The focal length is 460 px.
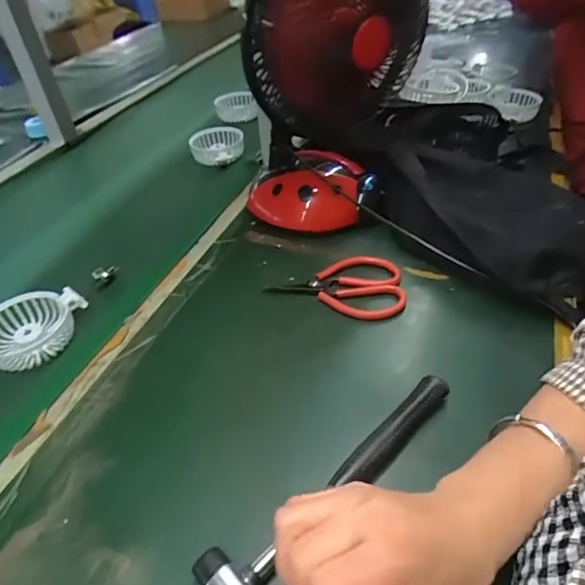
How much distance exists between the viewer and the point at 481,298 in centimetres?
46.8

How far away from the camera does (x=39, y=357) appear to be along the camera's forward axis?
17.69 inches

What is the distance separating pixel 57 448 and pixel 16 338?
0.153 metres

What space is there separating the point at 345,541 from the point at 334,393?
225 mm

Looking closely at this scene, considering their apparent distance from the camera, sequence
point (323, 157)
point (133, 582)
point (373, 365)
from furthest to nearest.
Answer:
point (323, 157) → point (373, 365) → point (133, 582)

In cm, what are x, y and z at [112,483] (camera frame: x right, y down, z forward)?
(-14.4, 15.3, 36.8)

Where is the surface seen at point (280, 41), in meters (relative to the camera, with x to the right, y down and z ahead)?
(-0.011, -0.233, 0.429)

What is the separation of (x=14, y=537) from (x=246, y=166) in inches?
21.70

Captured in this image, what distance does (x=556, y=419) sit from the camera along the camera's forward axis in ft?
0.992

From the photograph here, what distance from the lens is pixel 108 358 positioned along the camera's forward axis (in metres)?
0.454

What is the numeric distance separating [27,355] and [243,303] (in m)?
0.215

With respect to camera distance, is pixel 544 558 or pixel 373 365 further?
pixel 373 365

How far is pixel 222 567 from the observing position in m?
0.293

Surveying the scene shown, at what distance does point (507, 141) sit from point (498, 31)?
271mm

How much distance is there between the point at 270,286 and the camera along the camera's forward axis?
0.509 metres

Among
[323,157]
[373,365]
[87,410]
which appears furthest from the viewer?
[323,157]

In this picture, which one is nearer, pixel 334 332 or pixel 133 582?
pixel 133 582

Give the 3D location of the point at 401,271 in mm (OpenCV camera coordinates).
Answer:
(122, -23, 515)

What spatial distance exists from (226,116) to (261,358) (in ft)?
1.768

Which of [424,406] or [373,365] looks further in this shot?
[373,365]

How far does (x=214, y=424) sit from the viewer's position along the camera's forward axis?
1.372ft

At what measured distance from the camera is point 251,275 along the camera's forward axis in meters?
0.527

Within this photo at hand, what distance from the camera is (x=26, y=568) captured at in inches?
12.35
